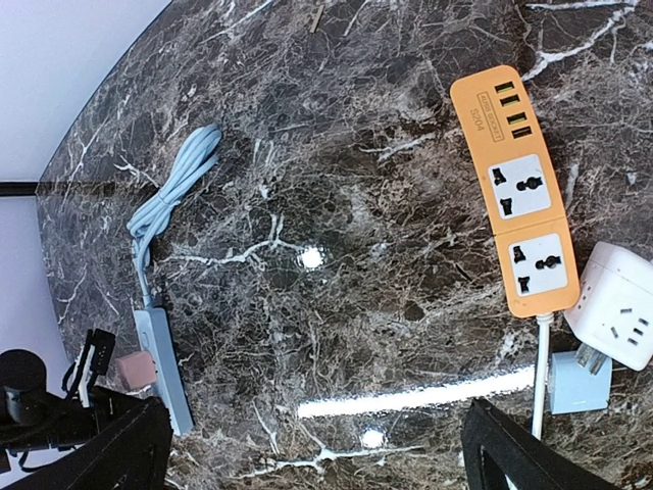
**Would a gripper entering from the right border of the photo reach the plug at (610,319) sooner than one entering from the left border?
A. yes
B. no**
A

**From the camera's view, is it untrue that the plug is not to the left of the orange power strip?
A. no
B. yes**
A

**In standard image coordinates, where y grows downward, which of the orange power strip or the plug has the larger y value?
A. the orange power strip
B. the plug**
B

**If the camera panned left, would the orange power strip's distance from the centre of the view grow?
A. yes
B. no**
A

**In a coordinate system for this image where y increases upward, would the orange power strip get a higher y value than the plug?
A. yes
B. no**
A

